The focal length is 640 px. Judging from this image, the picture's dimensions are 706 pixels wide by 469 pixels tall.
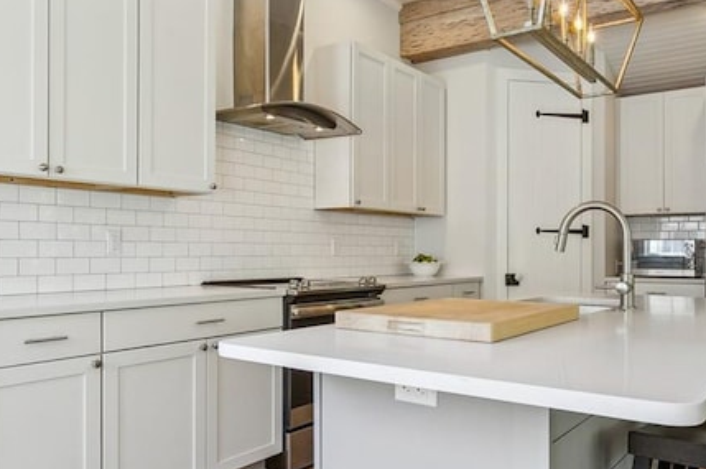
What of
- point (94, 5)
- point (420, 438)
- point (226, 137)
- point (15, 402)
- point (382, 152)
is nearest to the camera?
point (420, 438)

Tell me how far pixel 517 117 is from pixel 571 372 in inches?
159

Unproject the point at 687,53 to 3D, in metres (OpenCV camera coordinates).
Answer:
(2.72, -1.48, 5.05)

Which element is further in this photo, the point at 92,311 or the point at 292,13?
the point at 292,13

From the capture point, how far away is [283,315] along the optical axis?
314 cm

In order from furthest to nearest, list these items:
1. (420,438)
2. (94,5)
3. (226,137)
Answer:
(226,137)
(94,5)
(420,438)

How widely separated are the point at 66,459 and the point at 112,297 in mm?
624

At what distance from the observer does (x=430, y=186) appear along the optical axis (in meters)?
4.81

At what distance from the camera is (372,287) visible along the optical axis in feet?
11.8

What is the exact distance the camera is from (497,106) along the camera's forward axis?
486 centimetres

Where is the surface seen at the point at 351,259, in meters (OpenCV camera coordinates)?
(-0.01, 0.18, 4.49)

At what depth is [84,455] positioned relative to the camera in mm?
2312

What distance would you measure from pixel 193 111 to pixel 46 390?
1.41 m

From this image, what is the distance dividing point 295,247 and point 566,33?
224 cm

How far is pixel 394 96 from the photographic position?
444cm

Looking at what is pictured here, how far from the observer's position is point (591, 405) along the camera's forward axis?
91 cm

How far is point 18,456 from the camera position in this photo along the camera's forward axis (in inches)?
84.5

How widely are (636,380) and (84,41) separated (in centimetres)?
244

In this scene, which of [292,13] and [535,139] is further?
[535,139]

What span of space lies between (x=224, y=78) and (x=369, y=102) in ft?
3.39

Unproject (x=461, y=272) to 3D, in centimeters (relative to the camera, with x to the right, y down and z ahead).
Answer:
(84, 29, 486)

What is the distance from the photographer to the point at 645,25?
461cm

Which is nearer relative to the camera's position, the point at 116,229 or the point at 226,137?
the point at 116,229
